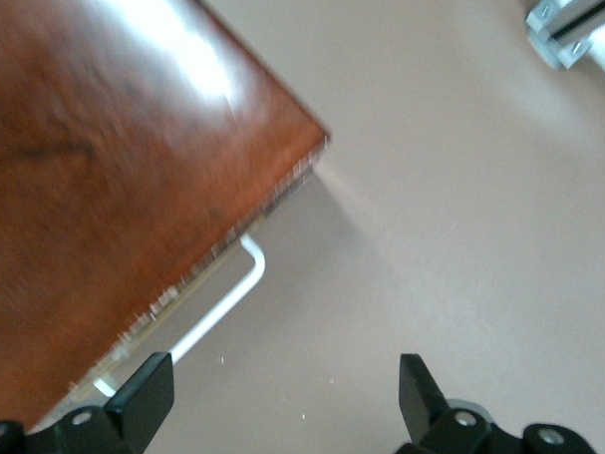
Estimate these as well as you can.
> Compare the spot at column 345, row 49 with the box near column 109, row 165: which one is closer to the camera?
box near column 109, row 165
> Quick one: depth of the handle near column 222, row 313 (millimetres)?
459
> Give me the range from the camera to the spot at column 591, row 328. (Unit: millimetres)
474
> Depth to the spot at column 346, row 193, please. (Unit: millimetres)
459
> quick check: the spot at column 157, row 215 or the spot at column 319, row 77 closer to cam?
spot at column 157, row 215
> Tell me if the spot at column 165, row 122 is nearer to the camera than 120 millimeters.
no
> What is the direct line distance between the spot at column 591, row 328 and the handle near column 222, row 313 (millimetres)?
459
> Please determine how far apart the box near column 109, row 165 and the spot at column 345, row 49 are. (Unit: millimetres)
322
